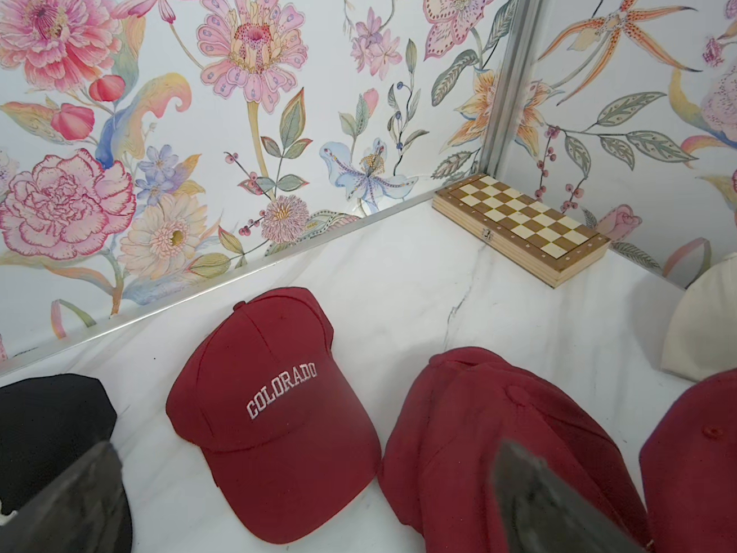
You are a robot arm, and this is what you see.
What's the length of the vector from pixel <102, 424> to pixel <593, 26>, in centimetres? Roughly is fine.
84
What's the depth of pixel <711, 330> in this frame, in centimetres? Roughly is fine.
48
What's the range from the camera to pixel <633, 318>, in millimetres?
556
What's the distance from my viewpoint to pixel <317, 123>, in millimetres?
566
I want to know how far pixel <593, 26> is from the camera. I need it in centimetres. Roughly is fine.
62
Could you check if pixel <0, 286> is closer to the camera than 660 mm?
Yep.
